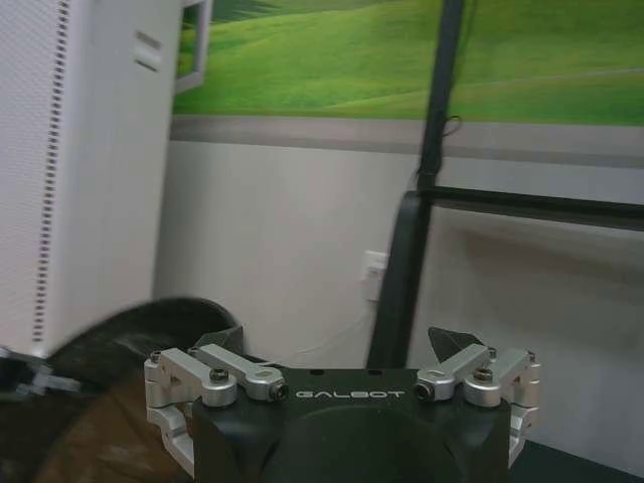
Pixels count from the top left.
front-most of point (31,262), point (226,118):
point (31,262)
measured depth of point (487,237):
91.8cm
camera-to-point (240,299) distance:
120.0cm
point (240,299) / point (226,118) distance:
55.8cm
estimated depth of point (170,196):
130.5cm
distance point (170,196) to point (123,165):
39.4cm
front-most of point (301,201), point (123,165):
point (123,165)
